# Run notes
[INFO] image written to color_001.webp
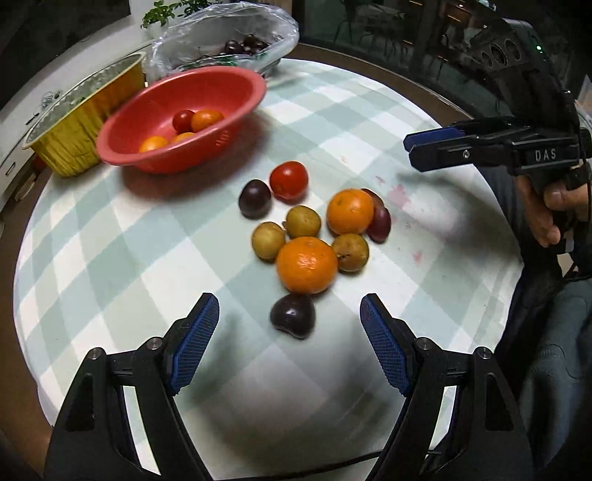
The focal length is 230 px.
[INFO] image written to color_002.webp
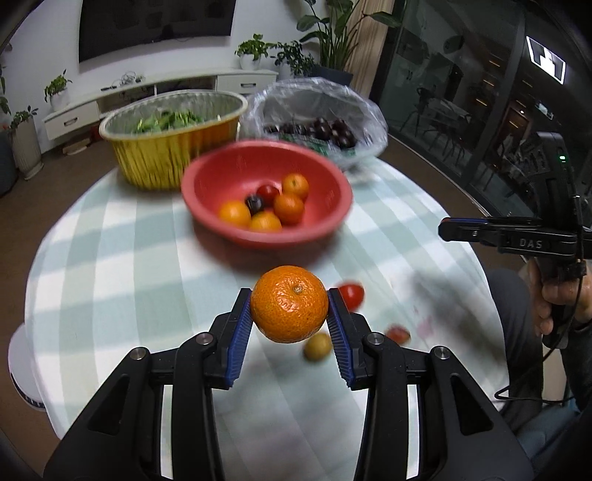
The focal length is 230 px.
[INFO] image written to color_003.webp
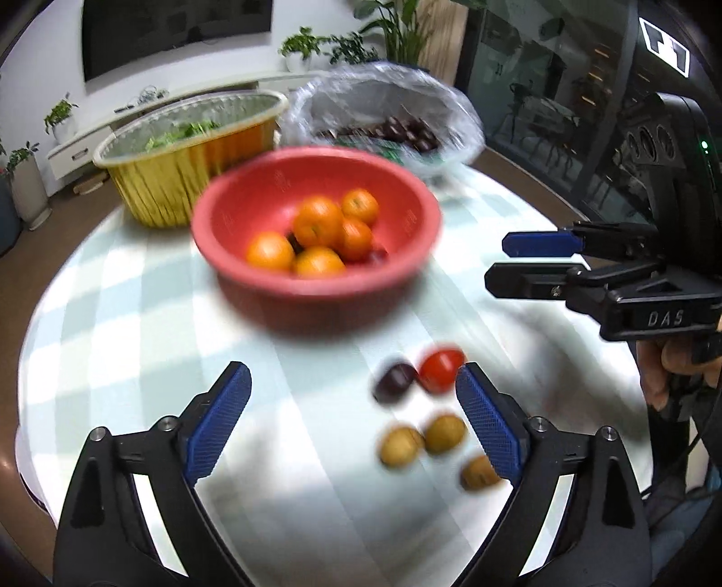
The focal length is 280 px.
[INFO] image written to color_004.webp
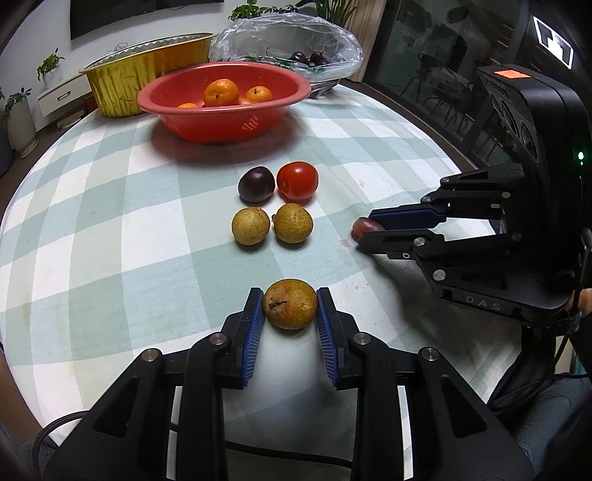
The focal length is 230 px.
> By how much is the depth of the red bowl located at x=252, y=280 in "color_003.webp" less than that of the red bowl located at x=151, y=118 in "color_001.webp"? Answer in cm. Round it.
9 cm.
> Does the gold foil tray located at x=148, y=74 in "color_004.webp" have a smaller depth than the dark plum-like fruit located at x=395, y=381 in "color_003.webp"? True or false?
False.
